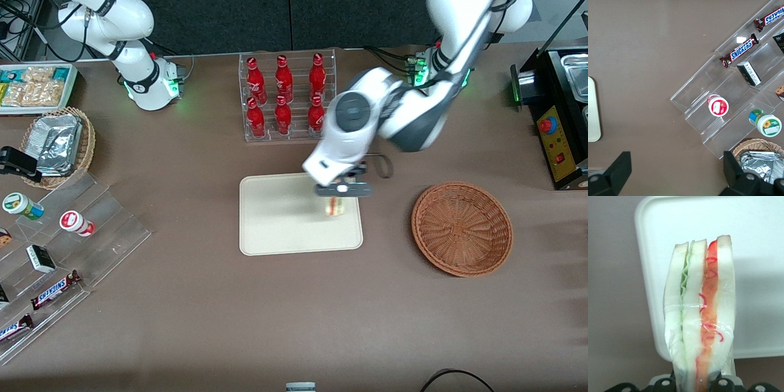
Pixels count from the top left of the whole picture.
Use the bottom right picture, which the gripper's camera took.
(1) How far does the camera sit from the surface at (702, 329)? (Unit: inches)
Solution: 5.3in
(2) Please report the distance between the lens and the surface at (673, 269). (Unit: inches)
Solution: 6.5in
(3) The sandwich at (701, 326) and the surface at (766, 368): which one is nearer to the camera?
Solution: the sandwich at (701, 326)
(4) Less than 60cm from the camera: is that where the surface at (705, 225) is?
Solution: yes
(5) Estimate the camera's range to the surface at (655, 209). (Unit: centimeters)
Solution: 32.8cm
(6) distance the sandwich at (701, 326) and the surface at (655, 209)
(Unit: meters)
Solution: 0.246m
